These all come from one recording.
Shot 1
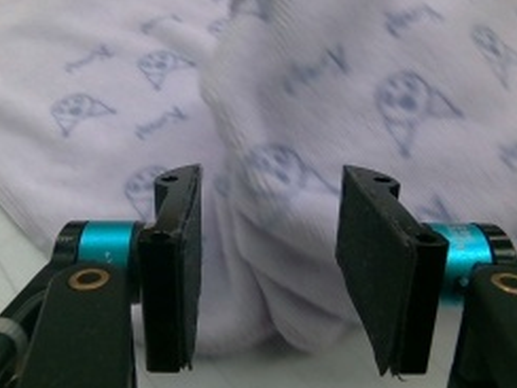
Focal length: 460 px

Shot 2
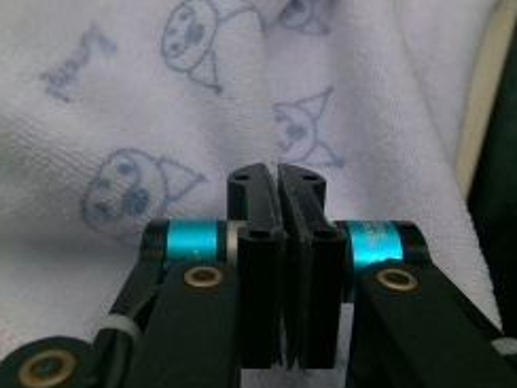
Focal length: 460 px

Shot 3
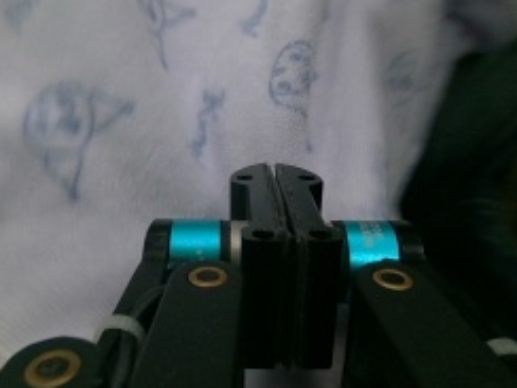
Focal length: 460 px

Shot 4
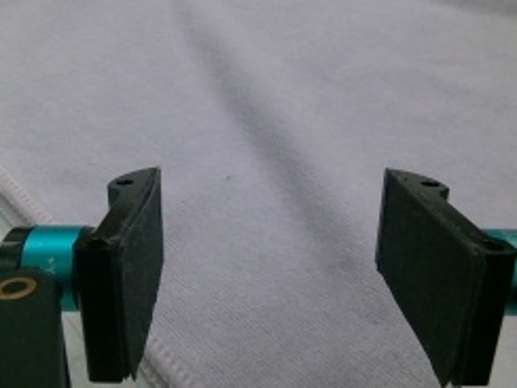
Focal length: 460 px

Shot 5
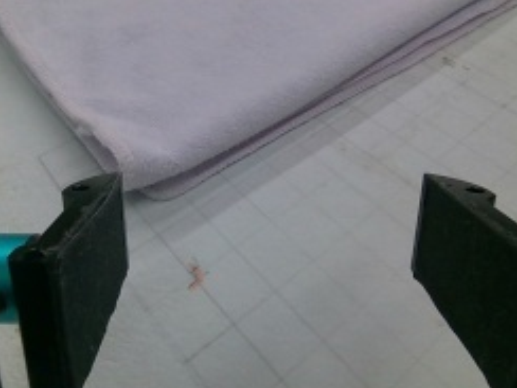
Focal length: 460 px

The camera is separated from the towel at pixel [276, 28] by 25.6 cm.
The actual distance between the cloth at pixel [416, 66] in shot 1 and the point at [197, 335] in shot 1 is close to 11.4 cm.
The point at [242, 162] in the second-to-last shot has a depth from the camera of 19.3 cm.
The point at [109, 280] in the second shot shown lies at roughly 9.7 cm from the camera.
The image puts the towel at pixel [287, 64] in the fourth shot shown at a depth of 23.8 cm.
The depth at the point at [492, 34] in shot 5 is 28.5 cm.
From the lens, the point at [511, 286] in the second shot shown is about 25.3 cm away.
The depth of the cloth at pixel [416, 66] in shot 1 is 14.8 cm.
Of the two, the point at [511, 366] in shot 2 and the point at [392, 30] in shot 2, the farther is the point at [392, 30] in shot 2.
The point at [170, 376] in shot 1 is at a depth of 15.1 cm.
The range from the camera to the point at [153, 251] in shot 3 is 8.6 cm.
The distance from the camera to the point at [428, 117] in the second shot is 13.3 cm.
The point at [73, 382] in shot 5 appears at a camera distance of 7.3 cm.
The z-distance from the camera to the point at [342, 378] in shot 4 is 14.1 cm.
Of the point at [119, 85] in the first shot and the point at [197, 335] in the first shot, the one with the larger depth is the point at [119, 85] in the first shot.
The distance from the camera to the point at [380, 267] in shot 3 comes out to 7.7 cm.
